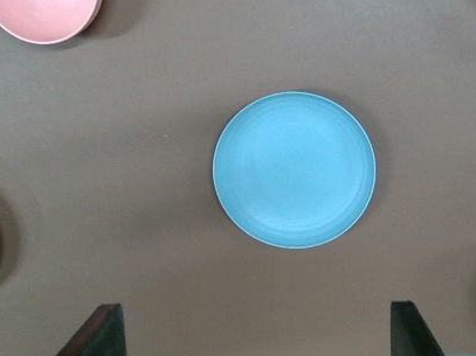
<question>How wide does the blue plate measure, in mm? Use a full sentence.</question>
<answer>The estimated width of the blue plate is 201 mm.</answer>
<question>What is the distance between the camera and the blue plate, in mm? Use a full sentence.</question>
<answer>The depth of the blue plate is 570 mm.</answer>
